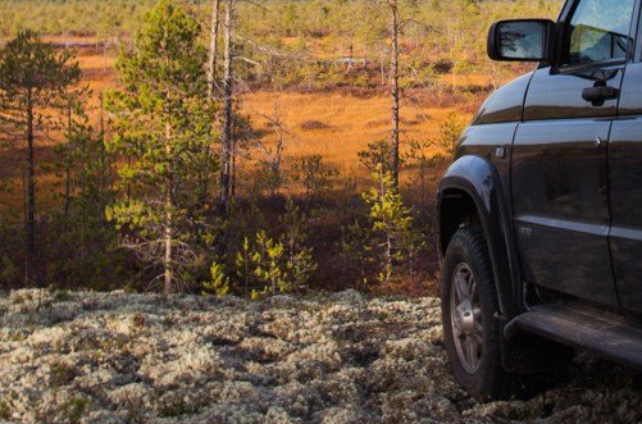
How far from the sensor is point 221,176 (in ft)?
90.0

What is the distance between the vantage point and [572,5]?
515 centimetres

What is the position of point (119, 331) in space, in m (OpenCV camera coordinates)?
(-1.42, 0.84, 7.66)

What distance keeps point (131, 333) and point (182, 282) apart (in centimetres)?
1694

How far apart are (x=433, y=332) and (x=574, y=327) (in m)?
2.88

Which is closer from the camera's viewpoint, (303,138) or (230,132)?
(230,132)

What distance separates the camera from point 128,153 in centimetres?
2461

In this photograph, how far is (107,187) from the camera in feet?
99.5

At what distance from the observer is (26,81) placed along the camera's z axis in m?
32.2

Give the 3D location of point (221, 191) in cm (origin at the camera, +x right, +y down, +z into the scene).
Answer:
(-296, -64, 3177)

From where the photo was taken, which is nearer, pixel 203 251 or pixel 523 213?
pixel 523 213

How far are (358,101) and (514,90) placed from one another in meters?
68.3

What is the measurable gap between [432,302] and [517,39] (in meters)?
4.09

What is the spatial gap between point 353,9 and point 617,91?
71040 mm

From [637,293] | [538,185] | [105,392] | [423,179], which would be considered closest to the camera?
[637,293]

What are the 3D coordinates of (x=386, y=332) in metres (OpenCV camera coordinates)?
(0.48, 0.87, 7.64)

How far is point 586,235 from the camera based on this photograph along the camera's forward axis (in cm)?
457

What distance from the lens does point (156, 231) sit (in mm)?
25149

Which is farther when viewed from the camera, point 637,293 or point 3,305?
point 3,305

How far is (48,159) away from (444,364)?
5499 centimetres

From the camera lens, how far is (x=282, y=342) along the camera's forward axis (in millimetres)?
7397

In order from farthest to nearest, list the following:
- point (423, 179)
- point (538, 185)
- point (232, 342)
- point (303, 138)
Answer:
point (303, 138) > point (423, 179) > point (232, 342) > point (538, 185)

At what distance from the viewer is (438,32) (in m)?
36.5
